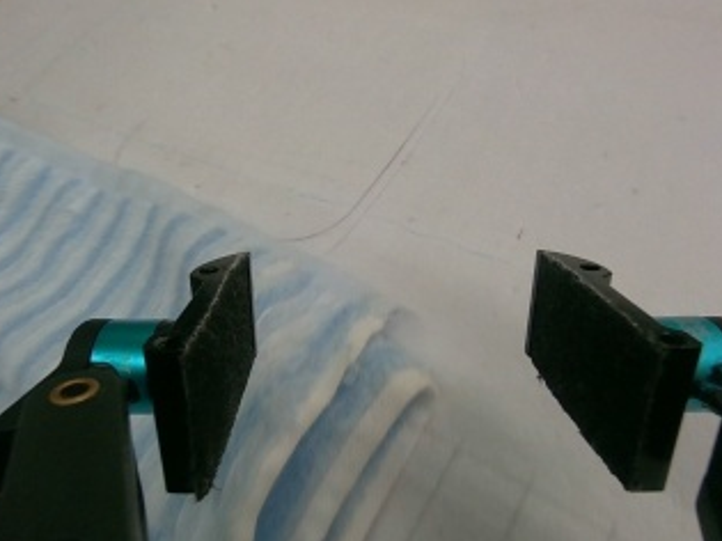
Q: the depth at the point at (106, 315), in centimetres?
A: 17.5 cm.
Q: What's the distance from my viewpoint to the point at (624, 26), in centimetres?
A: 20.9 cm.
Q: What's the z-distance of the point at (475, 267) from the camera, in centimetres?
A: 16.2 cm.
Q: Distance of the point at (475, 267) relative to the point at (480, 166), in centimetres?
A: 4.4 cm.
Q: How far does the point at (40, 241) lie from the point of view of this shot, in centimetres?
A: 20.7 cm.
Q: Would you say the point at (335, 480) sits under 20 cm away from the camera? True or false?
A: True.
